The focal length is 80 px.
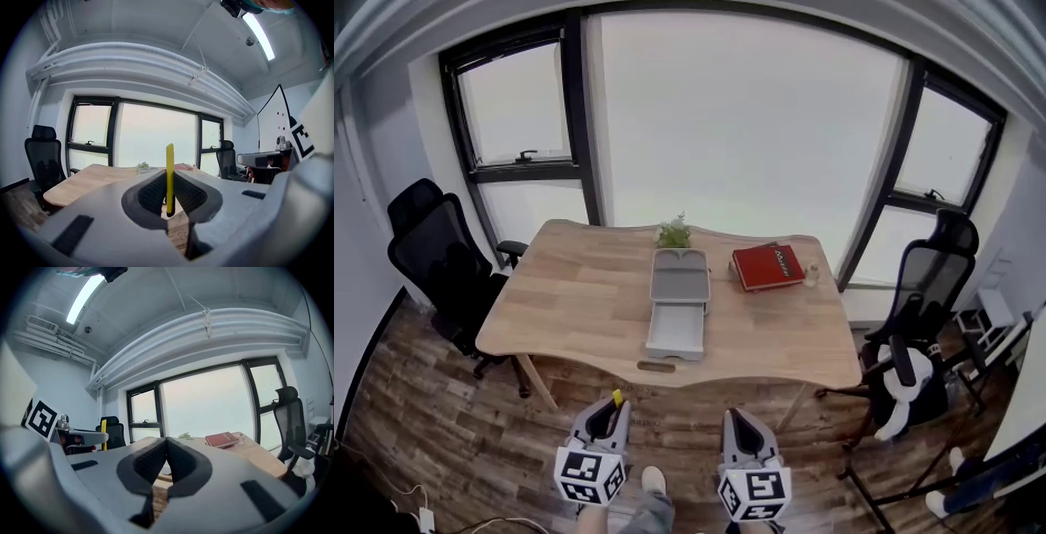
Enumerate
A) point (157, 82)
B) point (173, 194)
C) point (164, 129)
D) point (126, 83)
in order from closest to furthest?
point (173, 194) < point (126, 83) < point (157, 82) < point (164, 129)

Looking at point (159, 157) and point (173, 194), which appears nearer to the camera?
point (173, 194)

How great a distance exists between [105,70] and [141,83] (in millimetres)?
542

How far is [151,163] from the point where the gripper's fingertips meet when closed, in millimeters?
1257

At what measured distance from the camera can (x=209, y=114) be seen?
1.725 meters

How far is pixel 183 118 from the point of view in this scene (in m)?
1.525

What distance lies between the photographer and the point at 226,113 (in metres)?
1.624

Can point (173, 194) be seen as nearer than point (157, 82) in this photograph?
Yes

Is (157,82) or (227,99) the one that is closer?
(157,82)

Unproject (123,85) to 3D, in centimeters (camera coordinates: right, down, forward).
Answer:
(-59.6, -64.0, 88.4)

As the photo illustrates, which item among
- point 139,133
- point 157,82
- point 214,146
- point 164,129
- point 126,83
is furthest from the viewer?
point 214,146

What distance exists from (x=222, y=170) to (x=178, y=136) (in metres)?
0.915

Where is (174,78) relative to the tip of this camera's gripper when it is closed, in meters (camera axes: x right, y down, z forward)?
(0.086, -0.794, 0.849)

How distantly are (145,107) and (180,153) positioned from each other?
1.052 metres

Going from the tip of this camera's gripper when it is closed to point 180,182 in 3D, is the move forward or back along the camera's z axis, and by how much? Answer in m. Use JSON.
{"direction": "back", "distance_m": 0.028}

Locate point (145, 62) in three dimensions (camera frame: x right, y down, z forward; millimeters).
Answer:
(-241, -790, 700)

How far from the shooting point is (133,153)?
116.5 cm

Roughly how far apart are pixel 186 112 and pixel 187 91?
0.403 m

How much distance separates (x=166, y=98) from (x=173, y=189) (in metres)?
1.191

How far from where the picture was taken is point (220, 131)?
188.2 cm

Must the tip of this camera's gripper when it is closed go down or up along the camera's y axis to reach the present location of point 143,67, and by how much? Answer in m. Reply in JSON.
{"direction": "up", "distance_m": 0.826}

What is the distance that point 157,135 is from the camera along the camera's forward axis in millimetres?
1321

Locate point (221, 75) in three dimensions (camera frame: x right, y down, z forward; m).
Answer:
(1.490, -1.580, 1.622)

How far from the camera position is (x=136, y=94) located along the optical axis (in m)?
1.016

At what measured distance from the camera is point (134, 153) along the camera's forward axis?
1.173 metres

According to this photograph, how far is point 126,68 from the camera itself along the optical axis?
72.7 centimetres

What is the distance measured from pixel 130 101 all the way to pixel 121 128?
463 mm
